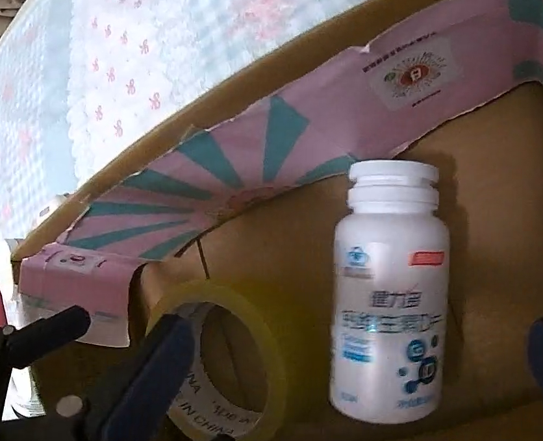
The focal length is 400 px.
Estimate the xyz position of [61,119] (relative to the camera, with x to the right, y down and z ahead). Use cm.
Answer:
(-22.9, -10.3, 37.4)

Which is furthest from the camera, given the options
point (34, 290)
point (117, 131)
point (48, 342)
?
point (117, 131)

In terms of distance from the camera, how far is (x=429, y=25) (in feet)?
0.319

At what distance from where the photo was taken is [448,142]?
0.164 meters

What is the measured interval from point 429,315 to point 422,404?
3.7 centimetres

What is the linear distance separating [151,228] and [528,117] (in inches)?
7.63

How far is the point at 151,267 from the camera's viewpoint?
26.7 cm

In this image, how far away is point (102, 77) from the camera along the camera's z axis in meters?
0.335

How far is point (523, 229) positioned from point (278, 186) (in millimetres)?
115

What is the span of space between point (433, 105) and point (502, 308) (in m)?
0.092

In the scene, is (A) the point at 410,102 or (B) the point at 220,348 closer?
(A) the point at 410,102

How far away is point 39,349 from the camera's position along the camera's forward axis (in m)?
0.171

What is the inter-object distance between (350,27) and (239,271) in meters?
0.157

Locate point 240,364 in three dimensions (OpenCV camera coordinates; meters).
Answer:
(-0.020, 0.084, 0.223)

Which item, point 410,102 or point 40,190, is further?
point 40,190

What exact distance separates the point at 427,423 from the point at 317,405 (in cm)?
5.7

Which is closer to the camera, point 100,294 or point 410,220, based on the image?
point 410,220

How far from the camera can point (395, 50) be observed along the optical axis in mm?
106

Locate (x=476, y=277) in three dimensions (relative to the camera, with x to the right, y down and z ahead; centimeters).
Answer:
(8.8, 2.5, 15.5)

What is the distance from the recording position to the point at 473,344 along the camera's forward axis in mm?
153

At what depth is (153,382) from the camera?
0.090 m

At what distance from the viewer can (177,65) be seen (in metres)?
0.277

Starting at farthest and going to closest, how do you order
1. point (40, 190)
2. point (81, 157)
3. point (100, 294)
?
point (40, 190) > point (81, 157) > point (100, 294)
